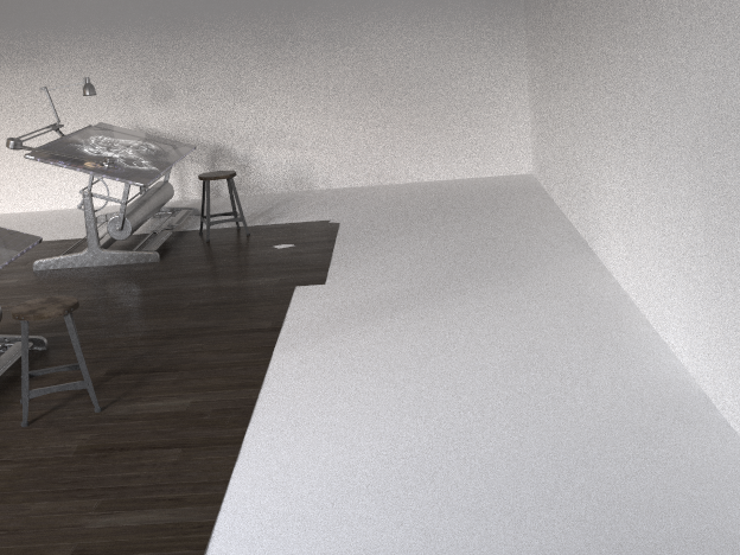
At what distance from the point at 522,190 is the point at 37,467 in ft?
19.8

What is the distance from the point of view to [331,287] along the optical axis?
6.86 metres

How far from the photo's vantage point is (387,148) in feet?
33.9

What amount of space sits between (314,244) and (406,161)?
2567 mm

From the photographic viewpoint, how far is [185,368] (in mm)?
5541

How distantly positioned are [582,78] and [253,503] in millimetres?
4231

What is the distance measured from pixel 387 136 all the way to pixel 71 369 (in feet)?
18.5

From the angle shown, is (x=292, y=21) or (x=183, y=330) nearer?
(x=183, y=330)

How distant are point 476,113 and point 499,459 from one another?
649 cm

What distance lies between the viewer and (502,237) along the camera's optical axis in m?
7.83

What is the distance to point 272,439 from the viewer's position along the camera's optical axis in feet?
15.0

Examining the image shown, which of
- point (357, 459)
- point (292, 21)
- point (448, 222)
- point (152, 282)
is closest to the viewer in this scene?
point (357, 459)

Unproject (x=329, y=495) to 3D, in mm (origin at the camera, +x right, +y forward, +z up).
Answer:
(-155, 4012, -819)

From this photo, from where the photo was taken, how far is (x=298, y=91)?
10213 millimetres

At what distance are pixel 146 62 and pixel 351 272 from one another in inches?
164

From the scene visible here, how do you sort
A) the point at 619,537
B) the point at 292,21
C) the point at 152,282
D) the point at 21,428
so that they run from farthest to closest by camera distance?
the point at 292,21, the point at 152,282, the point at 21,428, the point at 619,537

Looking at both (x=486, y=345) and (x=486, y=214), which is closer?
(x=486, y=345)

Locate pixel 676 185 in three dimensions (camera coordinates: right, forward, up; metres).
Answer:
(1.41, 4.86, 0.43)

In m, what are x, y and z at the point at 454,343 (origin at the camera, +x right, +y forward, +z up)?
(0.45, 5.59, -0.35)

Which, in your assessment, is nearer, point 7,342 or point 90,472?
point 90,472

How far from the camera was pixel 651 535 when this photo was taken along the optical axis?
3552 millimetres

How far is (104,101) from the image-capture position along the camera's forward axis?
405 inches

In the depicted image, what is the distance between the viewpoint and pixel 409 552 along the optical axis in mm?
3568
